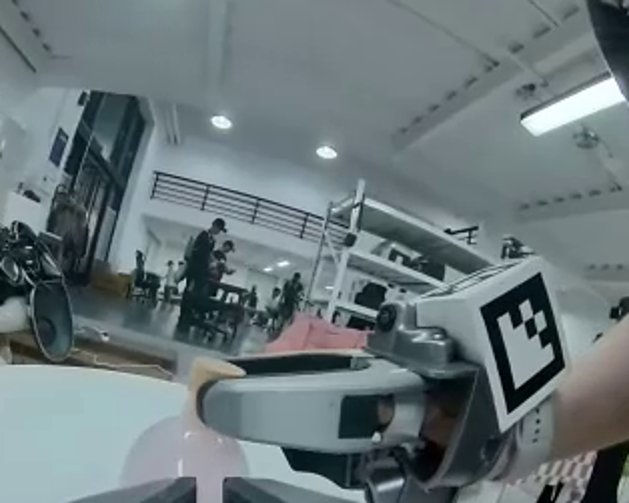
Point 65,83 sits 8.1 feet from the camera.
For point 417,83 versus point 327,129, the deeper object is point 327,129.
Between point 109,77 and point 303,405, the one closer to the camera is point 303,405.
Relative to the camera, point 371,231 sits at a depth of 10.4 feet.
